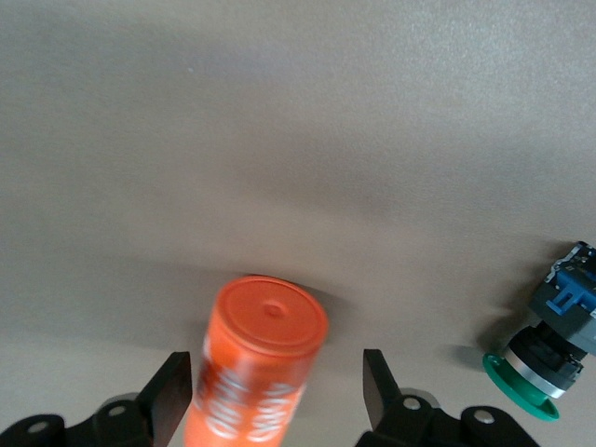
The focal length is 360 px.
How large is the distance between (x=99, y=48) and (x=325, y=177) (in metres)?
0.088

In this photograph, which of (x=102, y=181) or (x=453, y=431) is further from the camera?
(x=102, y=181)

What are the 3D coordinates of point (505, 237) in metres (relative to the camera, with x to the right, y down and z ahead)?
(0.091, 0.005, 0.159)

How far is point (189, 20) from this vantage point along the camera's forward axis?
115mm

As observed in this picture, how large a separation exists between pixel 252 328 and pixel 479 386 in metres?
0.150

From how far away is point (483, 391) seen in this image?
8.02 inches

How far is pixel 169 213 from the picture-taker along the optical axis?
5.64 inches

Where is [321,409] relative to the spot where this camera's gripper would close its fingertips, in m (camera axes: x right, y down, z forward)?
(0.022, 0.039, 0.036)

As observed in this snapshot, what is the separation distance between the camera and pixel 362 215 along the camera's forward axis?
0.149 meters

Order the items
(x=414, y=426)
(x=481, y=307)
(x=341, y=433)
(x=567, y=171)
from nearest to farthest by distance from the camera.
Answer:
(x=414, y=426) < (x=567, y=171) < (x=481, y=307) < (x=341, y=433)

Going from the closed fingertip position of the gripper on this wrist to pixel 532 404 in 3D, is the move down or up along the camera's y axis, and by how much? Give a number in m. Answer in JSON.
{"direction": "down", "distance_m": 0.019}

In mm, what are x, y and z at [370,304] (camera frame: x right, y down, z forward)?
(33, 36, 170)

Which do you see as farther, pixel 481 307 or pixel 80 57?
pixel 481 307

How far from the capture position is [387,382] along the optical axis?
0.125m

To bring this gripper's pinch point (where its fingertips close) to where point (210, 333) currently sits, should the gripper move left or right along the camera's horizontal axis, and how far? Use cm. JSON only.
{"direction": "left", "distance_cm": 2.2}

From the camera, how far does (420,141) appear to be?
137 mm

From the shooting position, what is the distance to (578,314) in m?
0.153

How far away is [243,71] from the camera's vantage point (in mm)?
122

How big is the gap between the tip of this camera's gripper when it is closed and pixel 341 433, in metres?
0.082

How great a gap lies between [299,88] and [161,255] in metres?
0.087

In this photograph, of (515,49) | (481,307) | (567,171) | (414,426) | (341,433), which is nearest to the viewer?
(414,426)

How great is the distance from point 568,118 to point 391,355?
131 mm

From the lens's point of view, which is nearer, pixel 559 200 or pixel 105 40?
pixel 105 40

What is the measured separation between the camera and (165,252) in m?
0.151

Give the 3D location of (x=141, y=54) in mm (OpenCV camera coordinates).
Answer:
(-53, -57, 118)

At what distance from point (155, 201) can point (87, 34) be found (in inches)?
2.32

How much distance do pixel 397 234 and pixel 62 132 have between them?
134 millimetres
